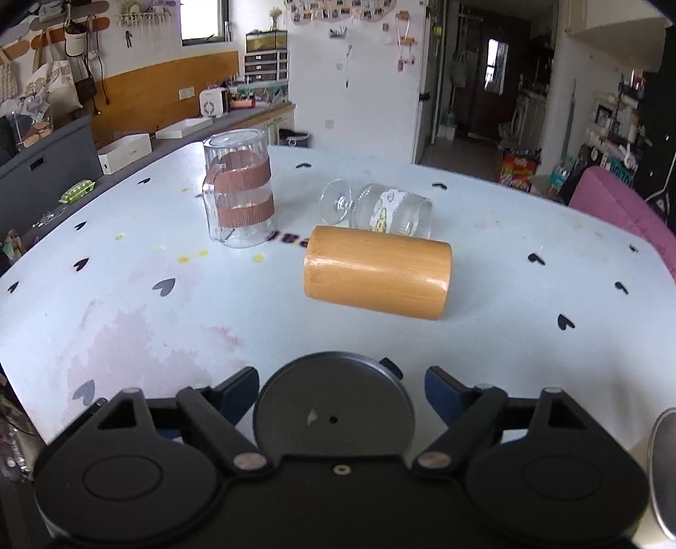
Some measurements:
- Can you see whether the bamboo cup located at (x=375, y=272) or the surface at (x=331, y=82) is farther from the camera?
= surface at (x=331, y=82)
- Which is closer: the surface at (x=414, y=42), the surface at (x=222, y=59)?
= surface at (x=414, y=42)
